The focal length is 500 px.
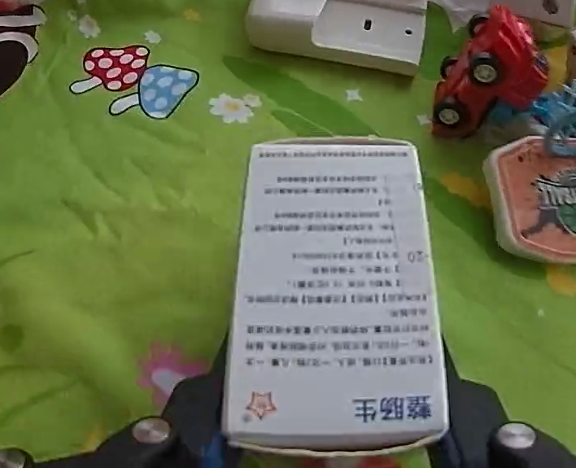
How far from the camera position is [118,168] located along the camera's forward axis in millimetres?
178

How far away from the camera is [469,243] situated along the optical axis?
0.538ft

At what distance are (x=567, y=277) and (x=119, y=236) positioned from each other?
0.155 m

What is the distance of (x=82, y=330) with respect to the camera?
140mm

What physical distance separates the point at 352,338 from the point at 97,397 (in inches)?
3.24

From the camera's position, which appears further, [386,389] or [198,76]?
[198,76]

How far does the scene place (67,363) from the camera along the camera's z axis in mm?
134

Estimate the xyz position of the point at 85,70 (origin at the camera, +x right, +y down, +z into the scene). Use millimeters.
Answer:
(-95, -74, 211)

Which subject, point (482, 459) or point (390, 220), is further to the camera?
point (390, 220)

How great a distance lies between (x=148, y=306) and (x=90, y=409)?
0.119 ft

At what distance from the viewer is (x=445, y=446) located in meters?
0.078

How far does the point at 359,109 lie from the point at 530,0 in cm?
9.3

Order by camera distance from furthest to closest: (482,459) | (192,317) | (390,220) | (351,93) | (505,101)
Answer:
(351,93), (505,101), (192,317), (390,220), (482,459)

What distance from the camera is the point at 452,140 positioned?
19.3 cm

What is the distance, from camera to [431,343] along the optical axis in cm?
8.6

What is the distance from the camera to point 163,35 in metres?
0.226

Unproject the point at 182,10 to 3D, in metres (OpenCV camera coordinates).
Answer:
(-0.055, -0.111, 0.231)

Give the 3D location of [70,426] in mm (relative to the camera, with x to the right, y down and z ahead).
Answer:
(-61, 54, 123)

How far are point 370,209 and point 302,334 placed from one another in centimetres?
3.1

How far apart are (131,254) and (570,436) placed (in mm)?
148

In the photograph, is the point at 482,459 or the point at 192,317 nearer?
the point at 482,459

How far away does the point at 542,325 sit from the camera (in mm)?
146

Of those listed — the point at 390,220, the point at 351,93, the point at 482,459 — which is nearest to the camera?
the point at 482,459
